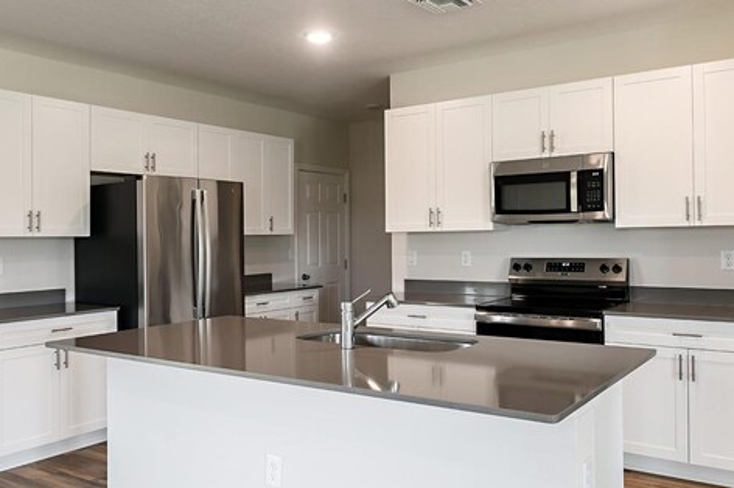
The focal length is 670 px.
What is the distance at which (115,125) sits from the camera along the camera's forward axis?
4.58m

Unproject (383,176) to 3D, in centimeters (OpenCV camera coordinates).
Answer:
(17, -71, 700)

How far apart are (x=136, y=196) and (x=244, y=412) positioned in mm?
2197

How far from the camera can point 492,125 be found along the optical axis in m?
4.45

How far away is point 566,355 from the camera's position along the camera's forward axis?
2.36 m

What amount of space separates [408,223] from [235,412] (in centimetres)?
255

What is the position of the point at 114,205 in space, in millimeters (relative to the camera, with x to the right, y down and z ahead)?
(-1677, -252, 4316)

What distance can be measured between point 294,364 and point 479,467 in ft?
2.18

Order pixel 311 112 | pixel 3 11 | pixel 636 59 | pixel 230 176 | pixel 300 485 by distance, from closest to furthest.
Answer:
1. pixel 300 485
2. pixel 3 11
3. pixel 636 59
4. pixel 230 176
5. pixel 311 112

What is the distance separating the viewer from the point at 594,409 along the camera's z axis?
219 cm

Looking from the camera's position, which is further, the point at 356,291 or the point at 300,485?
the point at 356,291

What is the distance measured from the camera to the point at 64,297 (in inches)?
177

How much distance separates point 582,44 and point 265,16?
6.76ft

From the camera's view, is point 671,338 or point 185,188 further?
point 185,188

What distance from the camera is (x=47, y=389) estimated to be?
12.7ft

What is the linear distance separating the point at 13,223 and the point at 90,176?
684 mm

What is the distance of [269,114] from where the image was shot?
20.6 feet

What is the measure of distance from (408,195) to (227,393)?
102 inches

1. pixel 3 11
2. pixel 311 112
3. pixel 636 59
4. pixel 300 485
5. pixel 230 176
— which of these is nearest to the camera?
pixel 300 485

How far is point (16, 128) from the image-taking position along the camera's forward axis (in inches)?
156

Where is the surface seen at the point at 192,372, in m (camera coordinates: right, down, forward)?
(-0.70, 0.52, 2.63)

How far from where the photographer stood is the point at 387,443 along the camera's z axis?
216 centimetres

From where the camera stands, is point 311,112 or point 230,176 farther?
point 311,112
